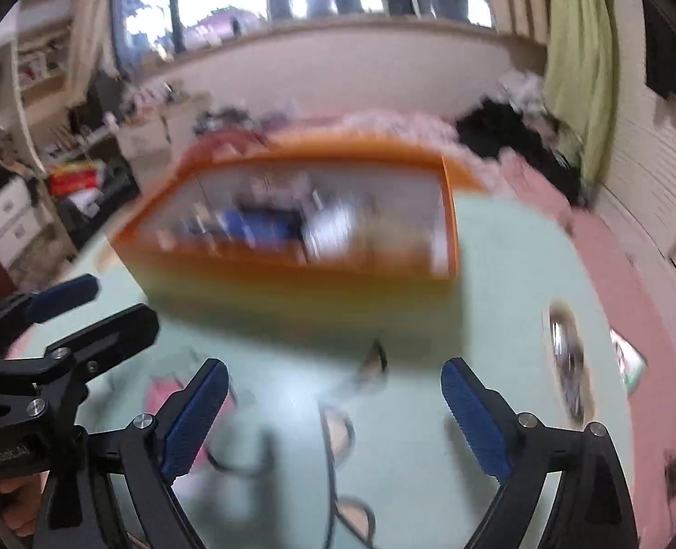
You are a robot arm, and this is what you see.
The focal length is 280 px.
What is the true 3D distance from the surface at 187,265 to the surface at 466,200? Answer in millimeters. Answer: 267 mm
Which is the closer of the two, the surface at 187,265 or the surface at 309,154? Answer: the surface at 187,265
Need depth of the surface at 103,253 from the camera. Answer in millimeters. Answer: 276 mm
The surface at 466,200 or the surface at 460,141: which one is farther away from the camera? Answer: the surface at 460,141
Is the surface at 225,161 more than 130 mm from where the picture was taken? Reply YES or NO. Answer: YES
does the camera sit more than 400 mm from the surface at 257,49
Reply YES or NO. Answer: YES
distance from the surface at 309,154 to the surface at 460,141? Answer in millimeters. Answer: 852 mm
